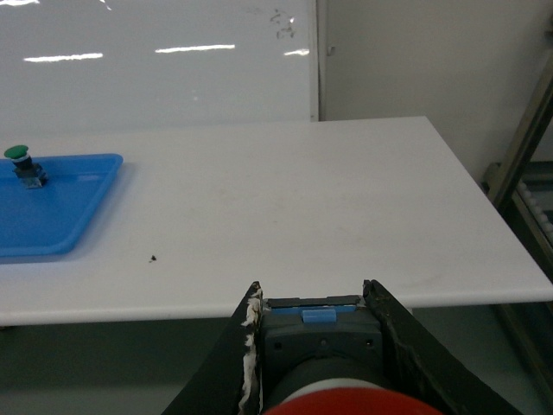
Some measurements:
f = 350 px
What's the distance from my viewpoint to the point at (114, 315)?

0.450 m

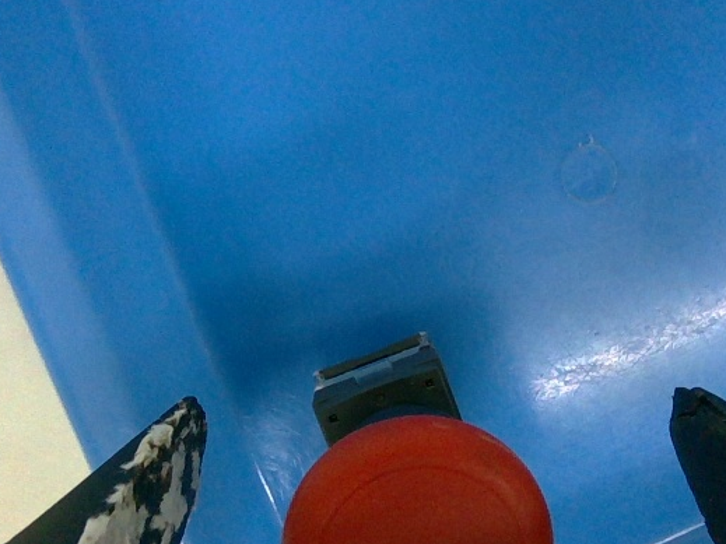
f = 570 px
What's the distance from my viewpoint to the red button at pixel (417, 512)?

0.077 m

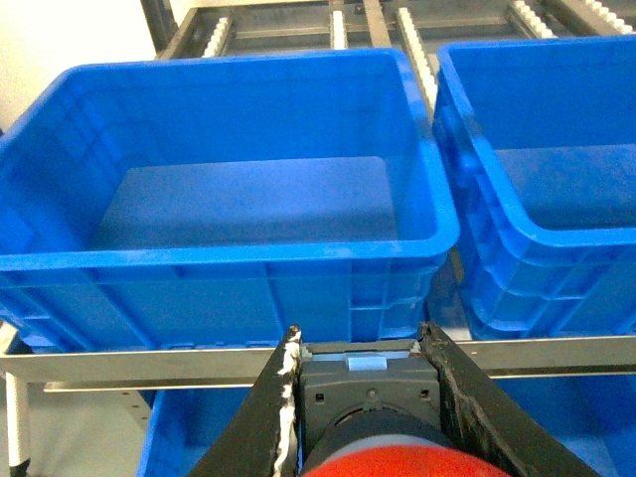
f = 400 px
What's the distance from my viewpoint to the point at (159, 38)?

0.897 m

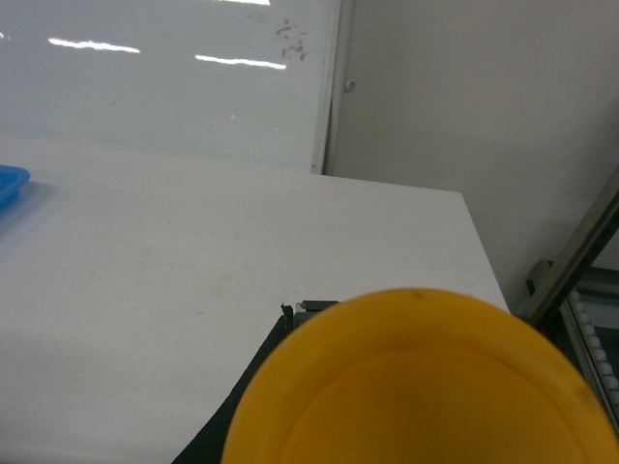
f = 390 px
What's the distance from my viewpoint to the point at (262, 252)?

0.508 m

